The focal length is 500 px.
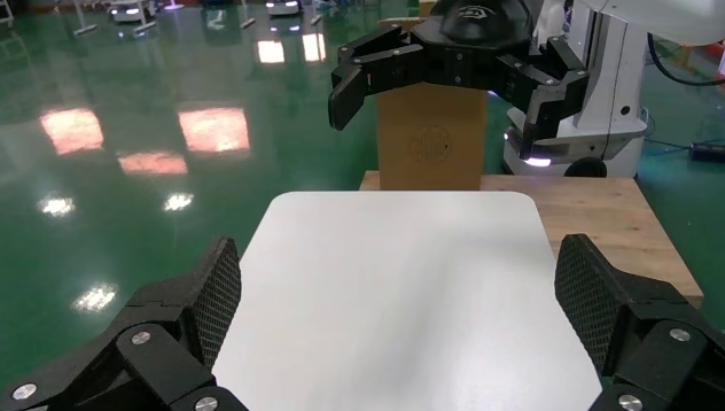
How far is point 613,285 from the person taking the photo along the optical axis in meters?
0.126

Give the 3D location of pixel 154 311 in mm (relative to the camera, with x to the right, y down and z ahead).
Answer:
(-49, 25, 116)

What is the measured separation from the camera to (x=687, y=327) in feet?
0.341

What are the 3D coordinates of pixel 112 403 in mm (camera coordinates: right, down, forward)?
(-50, 40, 97)

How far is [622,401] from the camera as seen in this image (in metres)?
0.083

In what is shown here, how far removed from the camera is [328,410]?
36.8cm

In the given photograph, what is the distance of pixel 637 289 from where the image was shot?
0.124m

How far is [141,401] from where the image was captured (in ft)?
0.334

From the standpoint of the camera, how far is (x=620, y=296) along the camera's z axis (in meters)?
0.121

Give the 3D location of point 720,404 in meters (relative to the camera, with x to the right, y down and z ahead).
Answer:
(0.070, 0.039, 0.096)

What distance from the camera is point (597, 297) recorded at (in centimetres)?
13.2

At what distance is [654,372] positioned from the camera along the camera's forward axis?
9.0 centimetres
